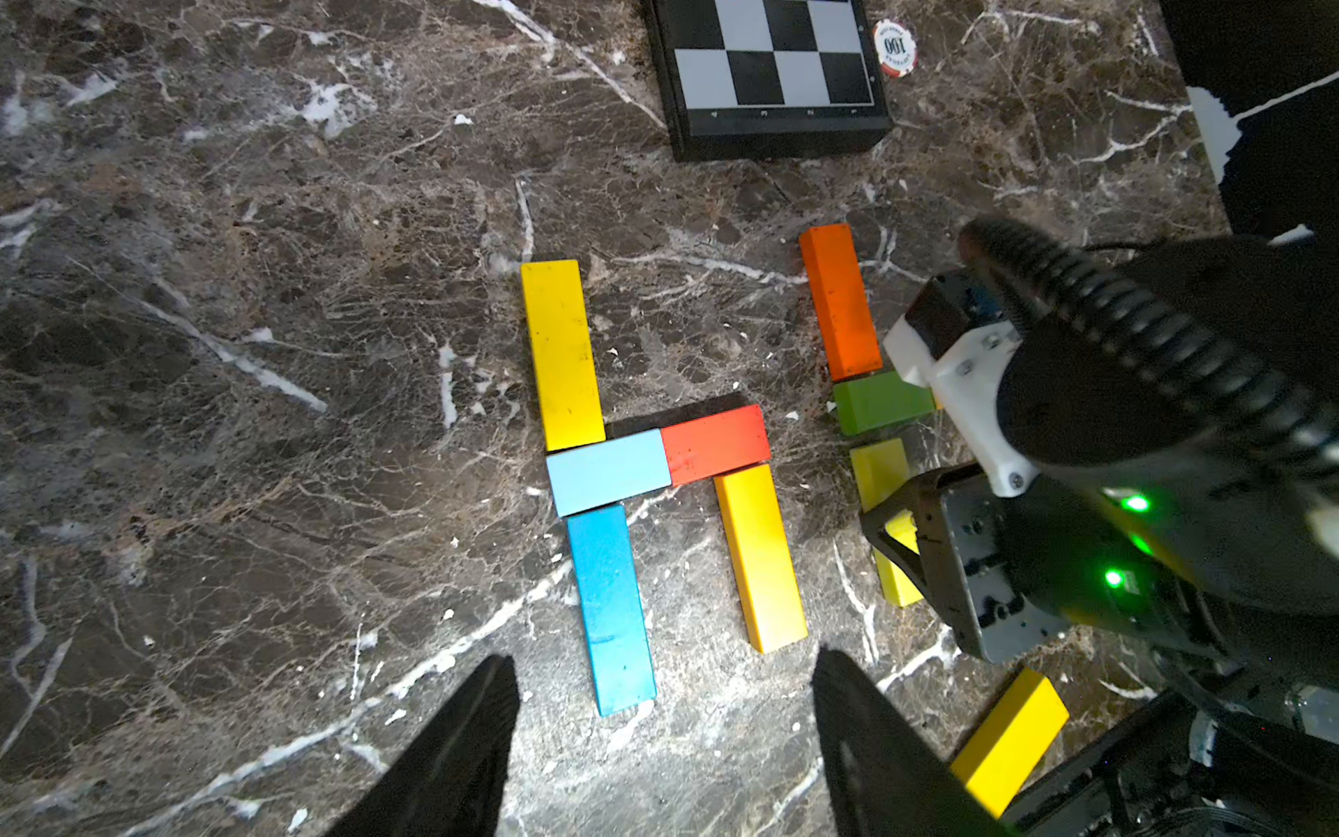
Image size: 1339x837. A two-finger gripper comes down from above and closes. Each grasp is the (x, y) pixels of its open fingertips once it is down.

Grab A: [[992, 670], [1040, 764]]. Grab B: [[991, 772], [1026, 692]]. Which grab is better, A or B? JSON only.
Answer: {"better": "A", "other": "too_narrow"}

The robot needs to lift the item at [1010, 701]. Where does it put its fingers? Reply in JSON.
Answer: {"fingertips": [[978, 800], [1038, 668]]}

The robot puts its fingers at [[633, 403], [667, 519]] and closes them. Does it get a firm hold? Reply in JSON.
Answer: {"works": true}

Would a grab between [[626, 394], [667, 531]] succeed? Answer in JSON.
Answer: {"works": true}

